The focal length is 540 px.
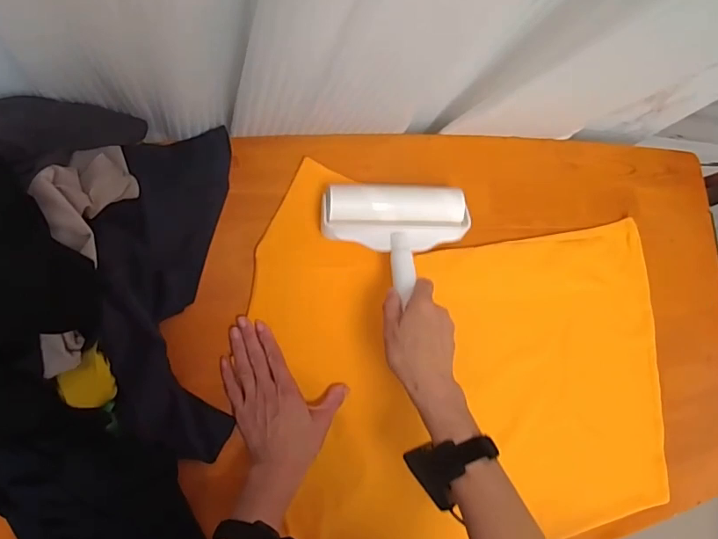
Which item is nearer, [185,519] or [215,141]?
[185,519]

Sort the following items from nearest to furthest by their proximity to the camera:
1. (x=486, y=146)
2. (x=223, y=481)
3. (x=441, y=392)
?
(x=441, y=392)
(x=223, y=481)
(x=486, y=146)

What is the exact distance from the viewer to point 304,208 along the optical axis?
0.633m

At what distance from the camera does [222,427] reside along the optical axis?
1.869 ft

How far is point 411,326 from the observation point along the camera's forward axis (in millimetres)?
526

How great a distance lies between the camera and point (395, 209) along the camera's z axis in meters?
0.614

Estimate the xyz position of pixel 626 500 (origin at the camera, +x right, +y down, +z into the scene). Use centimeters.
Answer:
(38.4, 33.8, 66.9)

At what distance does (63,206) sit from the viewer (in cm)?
44.1

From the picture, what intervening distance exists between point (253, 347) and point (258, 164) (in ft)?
0.698

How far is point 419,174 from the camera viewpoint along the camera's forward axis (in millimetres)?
673

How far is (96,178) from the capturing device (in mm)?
519

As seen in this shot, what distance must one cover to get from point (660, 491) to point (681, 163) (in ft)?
1.739

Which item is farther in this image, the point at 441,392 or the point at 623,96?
the point at 623,96

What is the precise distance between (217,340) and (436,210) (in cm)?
29.0

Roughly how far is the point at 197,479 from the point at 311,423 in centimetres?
15.3

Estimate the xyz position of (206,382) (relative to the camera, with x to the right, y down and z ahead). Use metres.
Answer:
(-0.170, 0.123, 0.575)

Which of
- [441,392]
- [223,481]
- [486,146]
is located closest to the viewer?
[441,392]

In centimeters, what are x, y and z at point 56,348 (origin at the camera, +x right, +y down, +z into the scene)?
(-28.4, 7.1, 44.7)

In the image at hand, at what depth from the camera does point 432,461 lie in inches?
18.82

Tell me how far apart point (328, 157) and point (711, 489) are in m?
0.787

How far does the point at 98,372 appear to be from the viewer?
49.4 centimetres

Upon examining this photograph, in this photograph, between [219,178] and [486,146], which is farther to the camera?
[486,146]

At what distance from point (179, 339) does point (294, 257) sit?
16.1cm
